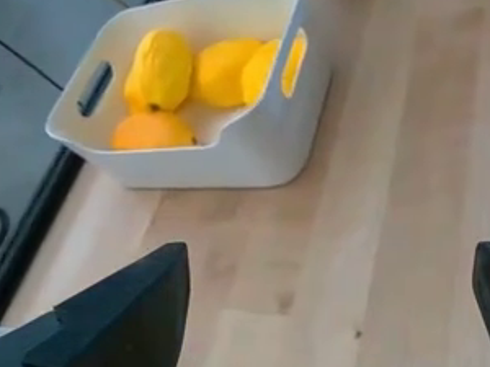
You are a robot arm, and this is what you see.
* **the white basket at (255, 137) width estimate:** 216 millimetres.
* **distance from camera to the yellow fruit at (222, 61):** 409 millimetres.
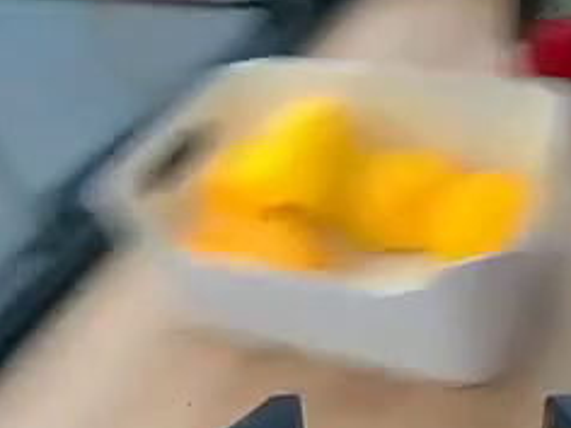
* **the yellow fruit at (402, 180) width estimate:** 38 millimetres.
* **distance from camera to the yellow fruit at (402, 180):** 388 millimetres.
